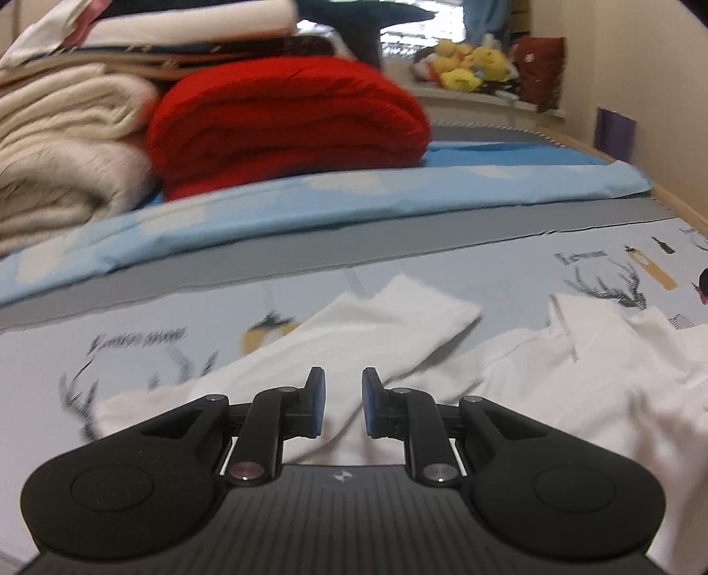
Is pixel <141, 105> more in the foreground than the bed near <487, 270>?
nope
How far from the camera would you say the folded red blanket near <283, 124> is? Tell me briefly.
21.0 inches or so.
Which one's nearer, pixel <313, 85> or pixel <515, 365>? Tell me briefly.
Pixel <515, 365> is closer.
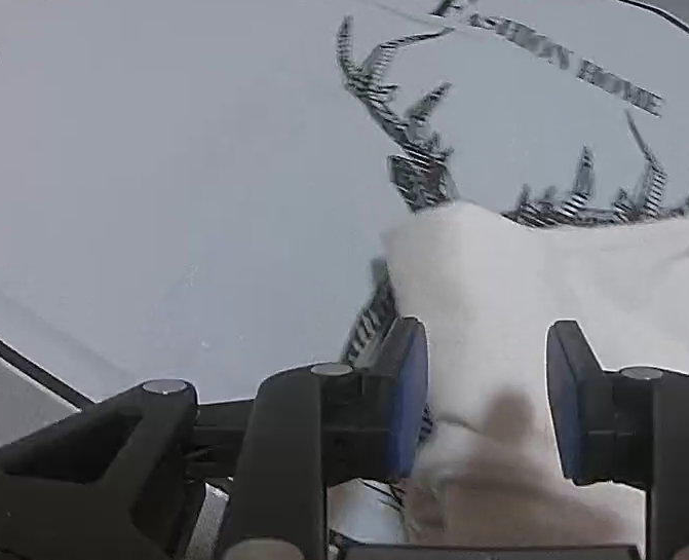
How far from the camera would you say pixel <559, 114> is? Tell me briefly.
13.7 inches or so.
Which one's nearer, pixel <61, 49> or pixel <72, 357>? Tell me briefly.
Pixel <72, 357> is closer.
